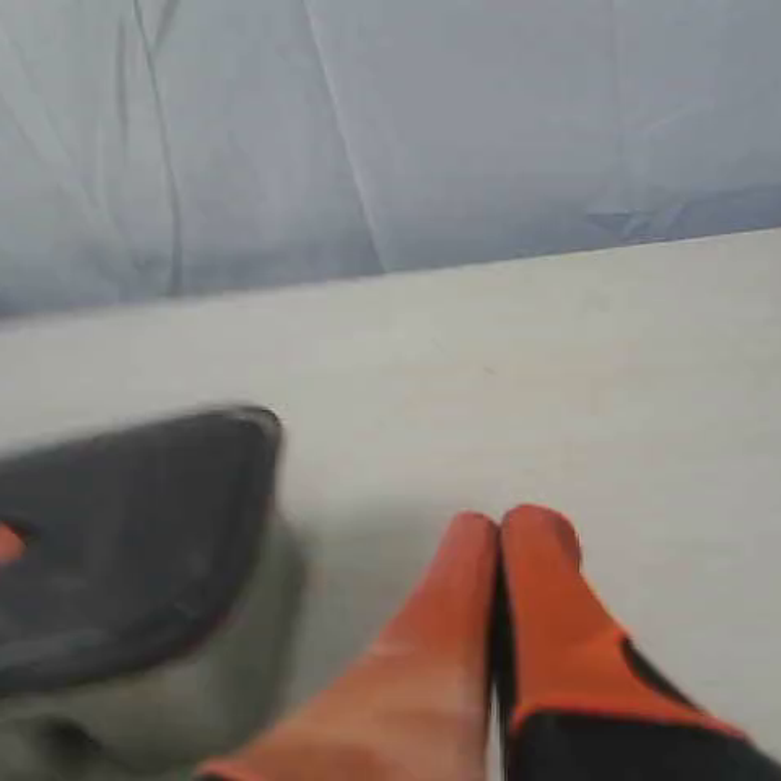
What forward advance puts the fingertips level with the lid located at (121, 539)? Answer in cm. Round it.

19 cm

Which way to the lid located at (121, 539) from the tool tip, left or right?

left

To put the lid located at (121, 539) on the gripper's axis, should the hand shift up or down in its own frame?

down

